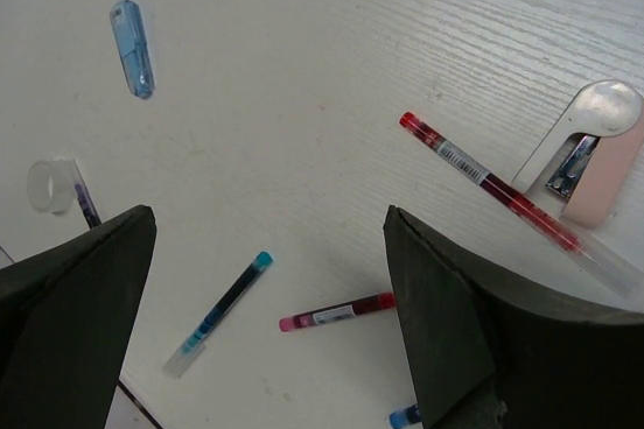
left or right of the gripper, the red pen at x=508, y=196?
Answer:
Right.
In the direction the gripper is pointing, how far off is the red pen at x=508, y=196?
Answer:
Approximately 5.9 cm.
